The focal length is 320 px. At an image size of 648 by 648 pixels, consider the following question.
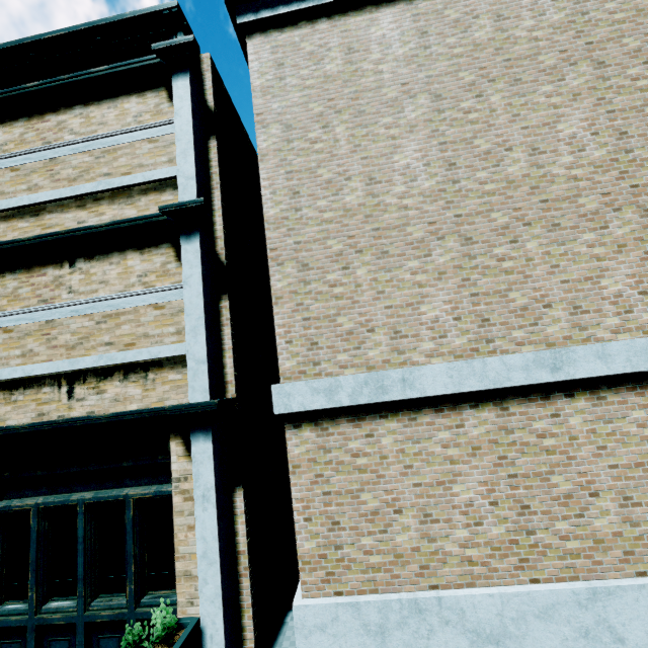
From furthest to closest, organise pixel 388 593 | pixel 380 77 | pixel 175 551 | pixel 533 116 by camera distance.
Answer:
pixel 380 77, pixel 533 116, pixel 175 551, pixel 388 593

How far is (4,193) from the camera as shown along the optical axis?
5477mm

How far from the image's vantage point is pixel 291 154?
198 inches

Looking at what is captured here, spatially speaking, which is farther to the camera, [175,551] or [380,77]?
[380,77]

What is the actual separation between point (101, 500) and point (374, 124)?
6.81 meters

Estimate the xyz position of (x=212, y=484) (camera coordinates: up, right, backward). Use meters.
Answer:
(-2.07, -1.44, -4.18)

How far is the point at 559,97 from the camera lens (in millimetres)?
4664

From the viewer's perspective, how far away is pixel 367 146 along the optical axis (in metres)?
4.89

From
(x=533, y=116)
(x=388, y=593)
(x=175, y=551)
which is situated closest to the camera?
(x=388, y=593)

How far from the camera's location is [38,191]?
213 inches

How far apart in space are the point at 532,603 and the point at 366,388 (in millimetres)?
2993

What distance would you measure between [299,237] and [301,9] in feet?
12.9

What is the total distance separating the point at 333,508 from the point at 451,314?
117 inches

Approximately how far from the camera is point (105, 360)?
470 cm

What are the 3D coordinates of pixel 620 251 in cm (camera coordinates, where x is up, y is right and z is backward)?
(95, 387, -424)

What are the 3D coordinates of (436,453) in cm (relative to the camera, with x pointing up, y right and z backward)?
(-164, 143, -411)

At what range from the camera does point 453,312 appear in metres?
4.36

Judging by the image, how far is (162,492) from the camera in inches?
178

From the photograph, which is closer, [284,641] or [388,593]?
[388,593]

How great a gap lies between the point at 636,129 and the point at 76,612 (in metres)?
10.2

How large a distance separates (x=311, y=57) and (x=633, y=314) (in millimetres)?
5999

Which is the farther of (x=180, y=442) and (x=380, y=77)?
(x=380, y=77)

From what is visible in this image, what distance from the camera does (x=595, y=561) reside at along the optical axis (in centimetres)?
374
